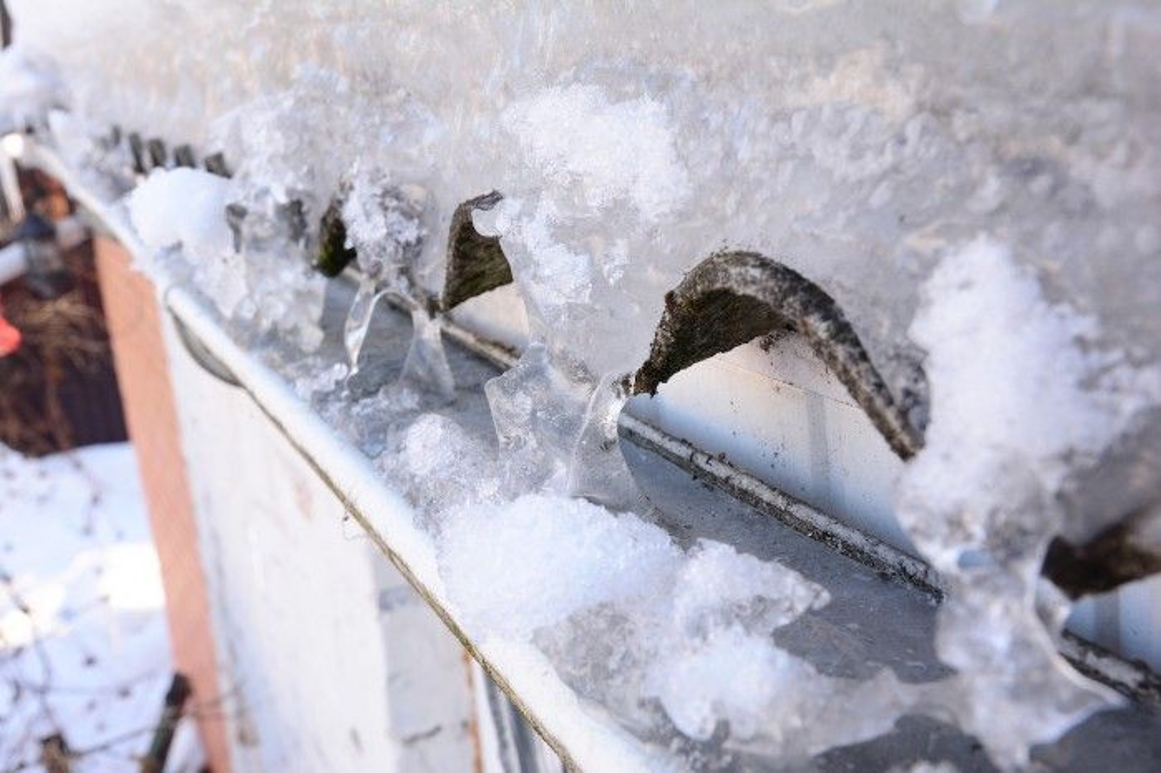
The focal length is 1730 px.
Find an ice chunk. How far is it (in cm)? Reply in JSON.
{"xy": [549, 561], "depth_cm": 53.8}
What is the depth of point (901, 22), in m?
0.452
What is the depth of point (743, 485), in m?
0.608
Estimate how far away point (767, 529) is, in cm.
57.9
